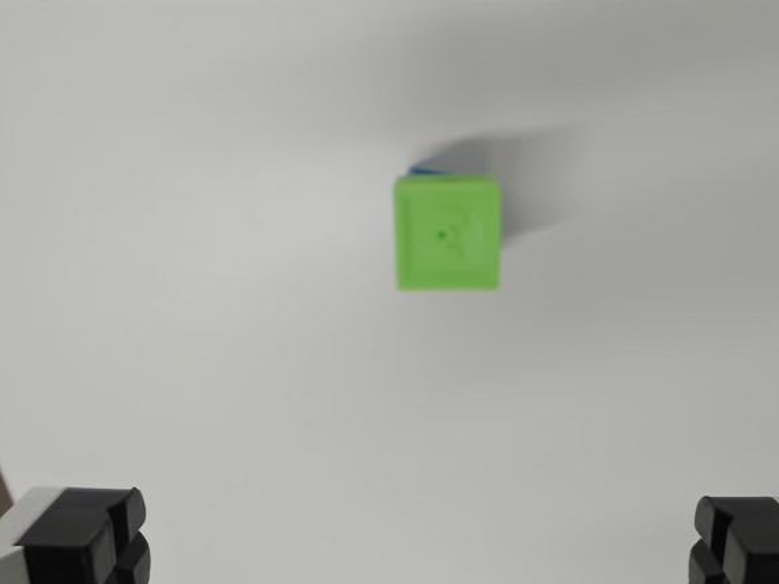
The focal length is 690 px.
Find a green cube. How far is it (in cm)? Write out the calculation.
Pixel: (448, 214)
Edges: (395, 232), (500, 232)
Apparent size = 500 - 395 = 105 px
Physical size ≈ 5.4 cm
Distance from the camera = focal length * physical size / apparent size = 690 * 5.4 / 105 = 35.5 cm
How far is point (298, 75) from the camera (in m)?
0.43
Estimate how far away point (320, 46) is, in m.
0.43
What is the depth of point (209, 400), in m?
0.50
